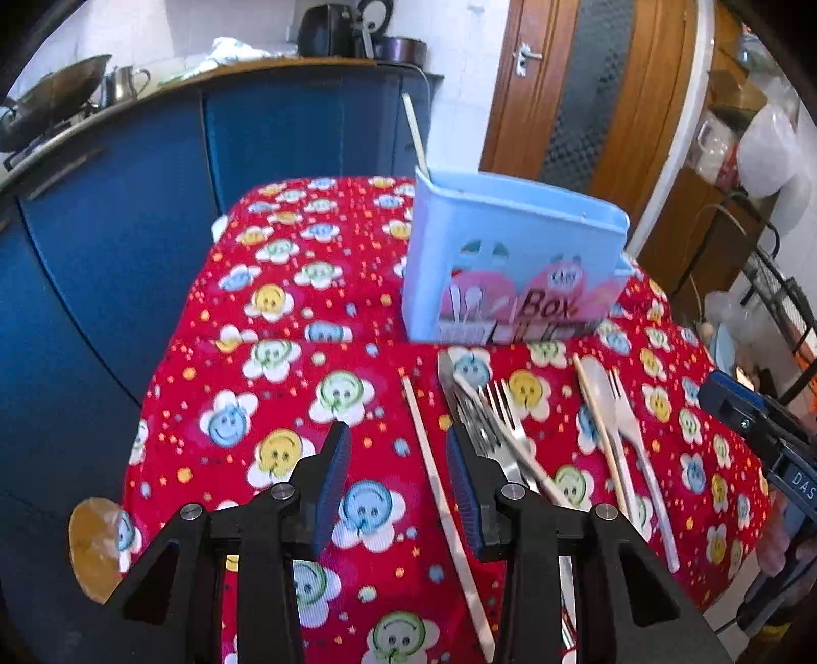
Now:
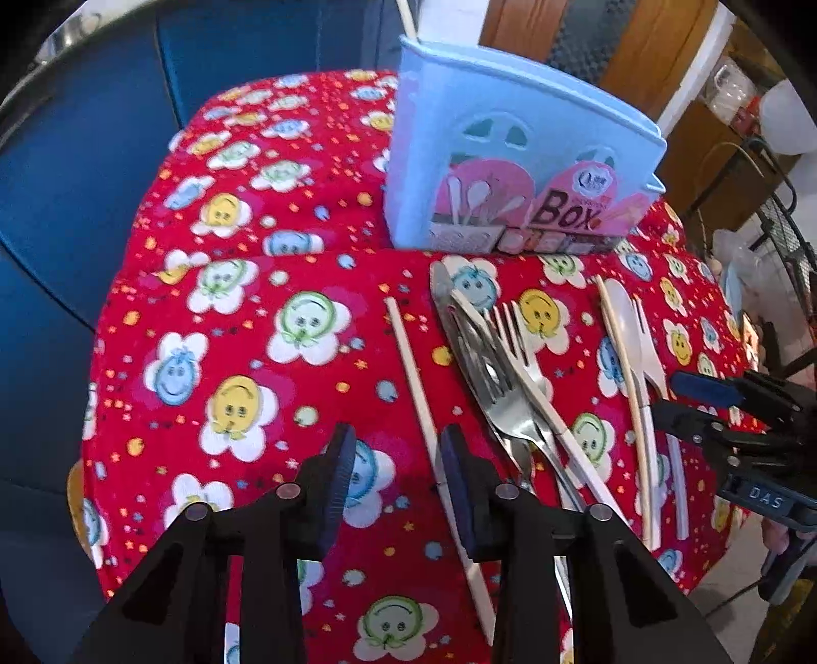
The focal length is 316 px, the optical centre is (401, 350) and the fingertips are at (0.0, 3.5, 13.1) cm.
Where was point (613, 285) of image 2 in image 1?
[588, 362]
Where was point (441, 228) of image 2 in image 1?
[446, 325]
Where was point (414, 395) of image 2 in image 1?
[423, 451]
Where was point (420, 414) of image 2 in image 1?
[427, 465]
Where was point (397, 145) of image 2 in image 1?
[412, 257]
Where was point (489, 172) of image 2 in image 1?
[480, 280]
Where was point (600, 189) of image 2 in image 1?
[572, 282]
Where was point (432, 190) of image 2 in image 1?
[438, 296]
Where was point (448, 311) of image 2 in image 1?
[450, 389]
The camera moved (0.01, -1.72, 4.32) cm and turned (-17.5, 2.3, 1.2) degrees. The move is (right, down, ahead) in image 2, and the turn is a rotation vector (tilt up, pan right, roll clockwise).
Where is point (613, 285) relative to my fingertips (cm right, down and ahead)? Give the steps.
In image 1: (588, 362)
Lens distortion: too large to triangulate
Depth by eye ≈ 16.1 cm
Right of the camera ≈ 13.1 cm
Down from the camera ≈ -4.0 cm
From the fingertips = (right, down, depth) − fingertips = (13.1, -4.0, 16.1) − (0.0, 3.5, 13.1) = (13.1, -7.5, 3.0) cm
Between the fingers? no
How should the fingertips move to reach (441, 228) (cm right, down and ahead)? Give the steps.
In image 1: (446, 325)
Lens distortion: small
Corrected for the turn = (446, 325) rotated by (17.5, -2.3, -1.2) degrees = (434, 222)
Disparity in x = 434 − 441 = -7 px, too small to triangulate
Depth by eye ≈ 15.8 cm
Right of the camera ≈ 2.1 cm
Down from the camera ≈ -6.4 cm
From the fingertips = (right, down, depth) − fingertips = (2.1, -6.4, 15.8) − (0.0, 3.5, 13.1) = (2.1, -9.9, 2.7) cm
Between the fingers? no
